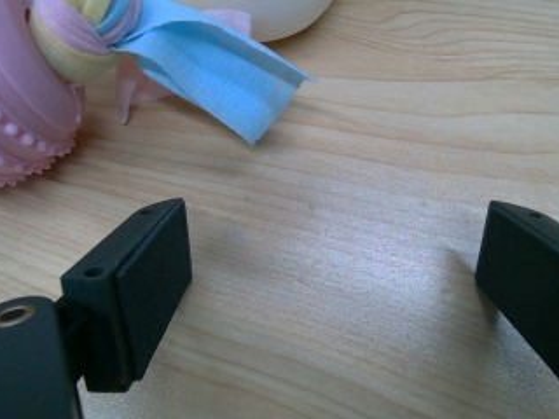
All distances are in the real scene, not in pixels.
Determine the distance from the spot at (503, 208) to the spot at (308, 278).
=> 5.0 cm.
Does the spot at (208, 308) sit beyond the 5 cm mark from the camera? Write 1 for yes and 0 for no.
=> 1
Find the depth of the spot at (308, 278).
=> 10.0 cm.
the depth at the spot at (358, 220)?
=> 10.7 cm.
What's the distance to the spot at (503, 208) from the camera position?
=> 7.9 cm.
depth of the spot at (514, 63)
=> 13.4 cm.
